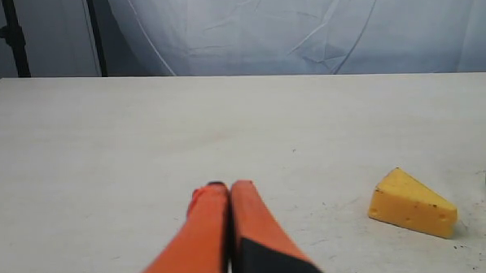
### Exercise: find the lateral displacement from the fingertips to the cheese. I need it in mm.
Measured sideways from the fingers, the position of the cheese is 159 mm to the right.

### How far must I push the gripper forward so the fingertips line up with the cheese (mm)?
To be level with the cheese, the gripper must still advance 204 mm.

